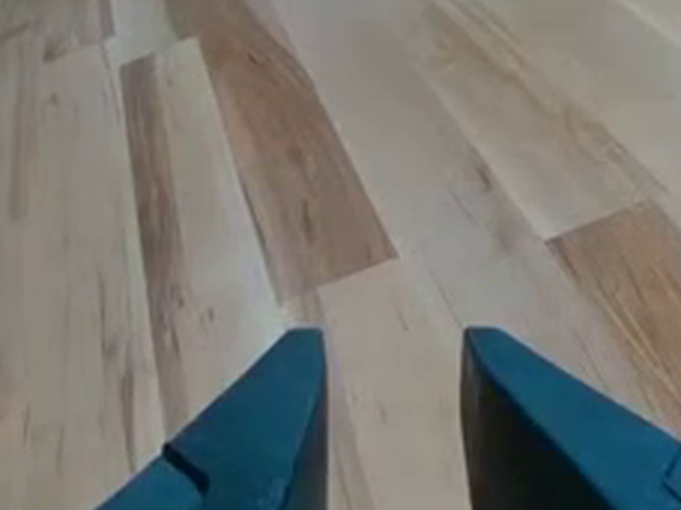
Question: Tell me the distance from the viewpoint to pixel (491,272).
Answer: Its depth is about 309 mm.

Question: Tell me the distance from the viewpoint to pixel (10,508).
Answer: Its depth is about 289 mm.

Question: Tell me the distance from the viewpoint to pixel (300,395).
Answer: Its depth is about 86 mm.

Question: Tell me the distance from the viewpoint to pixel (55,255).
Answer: Its depth is about 384 mm.

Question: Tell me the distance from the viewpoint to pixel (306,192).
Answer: Its depth is about 371 mm.

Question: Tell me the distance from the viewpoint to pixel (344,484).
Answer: Its depth is about 263 mm.

